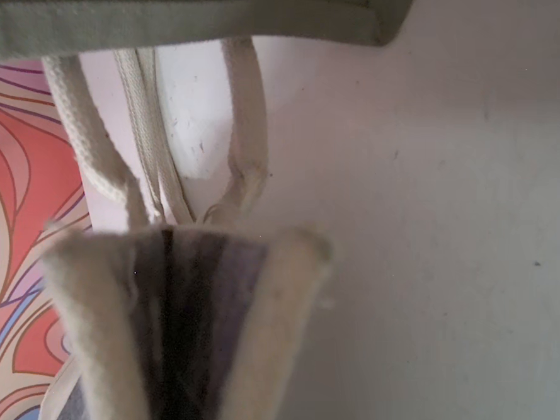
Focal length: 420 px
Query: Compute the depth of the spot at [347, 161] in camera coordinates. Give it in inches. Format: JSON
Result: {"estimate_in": 8}
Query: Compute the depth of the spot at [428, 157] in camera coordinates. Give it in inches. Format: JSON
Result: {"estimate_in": 7}
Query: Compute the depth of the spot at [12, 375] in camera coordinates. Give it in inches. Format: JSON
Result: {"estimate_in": 21}
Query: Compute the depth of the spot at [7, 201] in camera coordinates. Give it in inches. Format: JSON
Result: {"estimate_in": 20}
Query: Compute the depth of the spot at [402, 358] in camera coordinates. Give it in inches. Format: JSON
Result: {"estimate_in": 8}
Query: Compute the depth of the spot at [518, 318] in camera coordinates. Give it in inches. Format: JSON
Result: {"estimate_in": 7}
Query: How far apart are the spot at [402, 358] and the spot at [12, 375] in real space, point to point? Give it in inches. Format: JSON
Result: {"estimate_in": 22}
